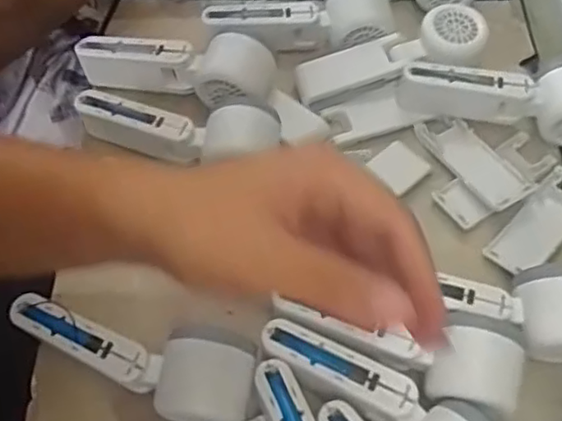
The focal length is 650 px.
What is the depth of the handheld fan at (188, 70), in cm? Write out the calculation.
Edges: (84, 74), (276, 69)
Physical span ≈ 16.2 cm
Apparent span = √((276 − 84)² + (74 − 69)²) = 192 px
Depth = focal length × physical span ÷ apparent span = 650 × 16.2 ÷ 192 = 54.8 cm
